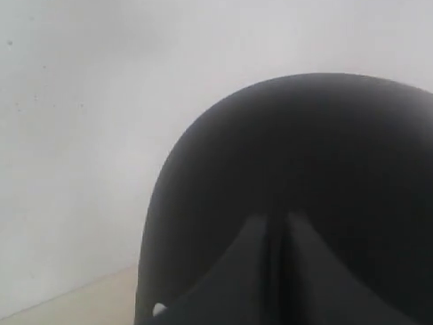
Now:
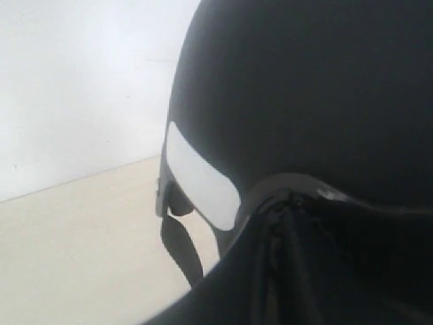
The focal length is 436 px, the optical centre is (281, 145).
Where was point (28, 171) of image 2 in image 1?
[49, 280]
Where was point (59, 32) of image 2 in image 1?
[81, 154]
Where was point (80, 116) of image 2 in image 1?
[98, 224]
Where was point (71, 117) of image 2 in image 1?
[90, 227]
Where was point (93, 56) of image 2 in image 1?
[111, 171]
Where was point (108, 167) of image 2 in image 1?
[122, 270]
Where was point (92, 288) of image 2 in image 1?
out of view
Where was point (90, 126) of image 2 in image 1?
[106, 233]
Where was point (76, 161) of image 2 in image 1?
[93, 266]
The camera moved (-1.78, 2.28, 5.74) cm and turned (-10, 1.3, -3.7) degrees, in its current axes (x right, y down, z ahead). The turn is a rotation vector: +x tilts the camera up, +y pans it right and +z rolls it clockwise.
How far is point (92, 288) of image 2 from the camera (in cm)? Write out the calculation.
Same point in image 1: out of view, so can't triangulate
Depth ≈ 48.5 cm
